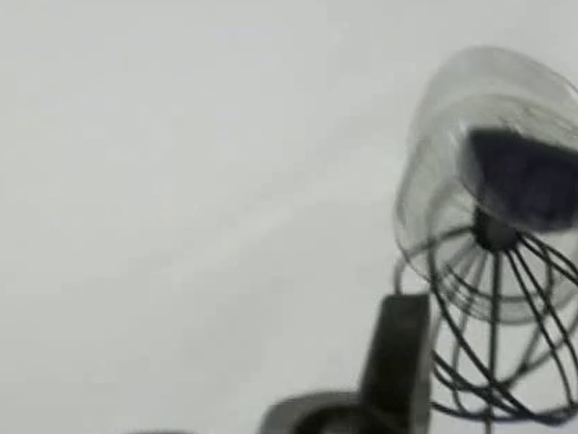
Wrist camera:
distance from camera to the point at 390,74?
50.4 centimetres

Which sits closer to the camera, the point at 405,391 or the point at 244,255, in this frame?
The point at 405,391

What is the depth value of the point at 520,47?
48.8 centimetres

